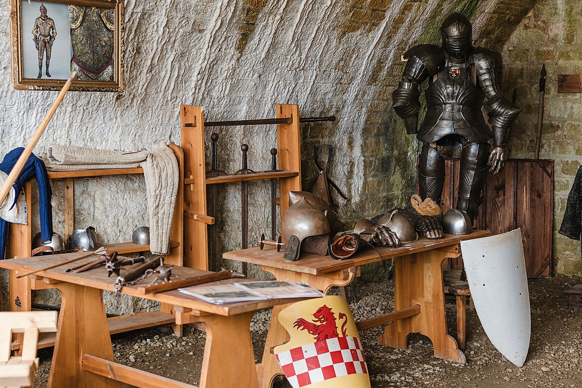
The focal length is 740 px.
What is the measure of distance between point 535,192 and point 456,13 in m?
1.96

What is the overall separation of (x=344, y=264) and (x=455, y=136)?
2317mm

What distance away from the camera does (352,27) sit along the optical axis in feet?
16.9

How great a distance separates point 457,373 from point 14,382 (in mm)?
2408

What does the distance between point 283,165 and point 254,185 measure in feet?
0.83

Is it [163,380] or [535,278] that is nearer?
[163,380]

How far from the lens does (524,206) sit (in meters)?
6.19

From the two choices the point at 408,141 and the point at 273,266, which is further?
the point at 408,141

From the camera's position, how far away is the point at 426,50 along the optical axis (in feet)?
16.5

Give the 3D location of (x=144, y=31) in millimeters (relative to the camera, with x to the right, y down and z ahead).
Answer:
(-833, -927, 4245)

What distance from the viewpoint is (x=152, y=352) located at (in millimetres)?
4254

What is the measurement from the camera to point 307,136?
5482mm

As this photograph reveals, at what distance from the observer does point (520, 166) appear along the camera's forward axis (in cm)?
619

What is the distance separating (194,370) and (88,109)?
1.58m

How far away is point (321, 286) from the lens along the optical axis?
3.44 m

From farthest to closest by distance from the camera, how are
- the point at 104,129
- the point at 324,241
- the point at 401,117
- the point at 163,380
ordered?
1. the point at 401,117
2. the point at 104,129
3. the point at 324,241
4. the point at 163,380

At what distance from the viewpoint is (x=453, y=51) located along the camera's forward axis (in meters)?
4.97

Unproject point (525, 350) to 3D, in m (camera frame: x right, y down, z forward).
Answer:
(1.28, 0.85, 3.95)

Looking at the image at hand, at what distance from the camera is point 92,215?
4.38 meters

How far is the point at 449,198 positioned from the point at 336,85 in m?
1.49

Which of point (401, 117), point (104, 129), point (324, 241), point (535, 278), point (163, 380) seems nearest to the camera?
point (163, 380)

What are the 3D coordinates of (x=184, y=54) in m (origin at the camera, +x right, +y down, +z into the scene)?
(-0.64, -0.85, 4.50)
